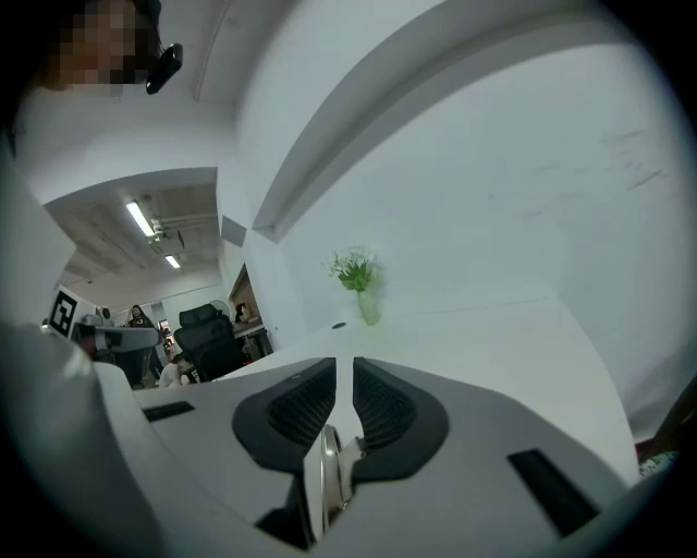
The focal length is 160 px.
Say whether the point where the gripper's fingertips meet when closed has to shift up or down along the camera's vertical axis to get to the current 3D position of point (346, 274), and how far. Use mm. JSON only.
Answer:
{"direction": "up", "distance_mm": 64}

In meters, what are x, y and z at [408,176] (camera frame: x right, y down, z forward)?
(0.180, -0.301, 0.426)

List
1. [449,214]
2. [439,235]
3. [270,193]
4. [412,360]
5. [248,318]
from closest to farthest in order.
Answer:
[412,360], [449,214], [439,235], [270,193], [248,318]

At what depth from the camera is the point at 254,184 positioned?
90.8cm

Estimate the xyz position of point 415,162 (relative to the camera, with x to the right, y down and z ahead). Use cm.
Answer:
(19.4, -33.2, 40.0)

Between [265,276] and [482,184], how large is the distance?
1251 millimetres

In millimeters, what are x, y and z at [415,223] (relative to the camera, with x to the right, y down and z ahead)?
(200, -159, 456)

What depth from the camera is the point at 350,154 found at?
1.794 ft

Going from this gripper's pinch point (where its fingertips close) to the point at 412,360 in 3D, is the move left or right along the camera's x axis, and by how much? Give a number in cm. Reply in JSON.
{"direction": "right", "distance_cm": 13.9}

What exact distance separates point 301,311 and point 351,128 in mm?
1115

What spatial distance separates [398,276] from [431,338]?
242 millimetres

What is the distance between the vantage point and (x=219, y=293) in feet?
17.070

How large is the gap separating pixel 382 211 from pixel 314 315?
2.508 feet

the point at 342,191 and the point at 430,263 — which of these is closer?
the point at 430,263

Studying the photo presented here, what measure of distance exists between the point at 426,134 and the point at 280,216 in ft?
3.263

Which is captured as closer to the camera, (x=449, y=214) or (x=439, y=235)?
(x=449, y=214)

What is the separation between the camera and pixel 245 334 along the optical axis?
1592mm

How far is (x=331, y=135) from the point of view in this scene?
0.533 metres

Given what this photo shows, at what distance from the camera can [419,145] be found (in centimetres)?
37.4

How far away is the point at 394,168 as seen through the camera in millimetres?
448

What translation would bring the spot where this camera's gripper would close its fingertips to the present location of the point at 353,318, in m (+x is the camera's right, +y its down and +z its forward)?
(0.031, 0.137, 0.636)

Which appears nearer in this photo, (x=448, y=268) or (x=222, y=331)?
(x=448, y=268)

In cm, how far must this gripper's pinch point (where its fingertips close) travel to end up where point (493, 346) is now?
31.7

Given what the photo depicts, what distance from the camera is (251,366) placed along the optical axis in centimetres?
48.6

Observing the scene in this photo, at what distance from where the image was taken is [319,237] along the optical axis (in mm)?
796

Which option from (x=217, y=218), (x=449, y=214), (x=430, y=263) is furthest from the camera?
(x=217, y=218)

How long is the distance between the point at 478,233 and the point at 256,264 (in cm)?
124.0
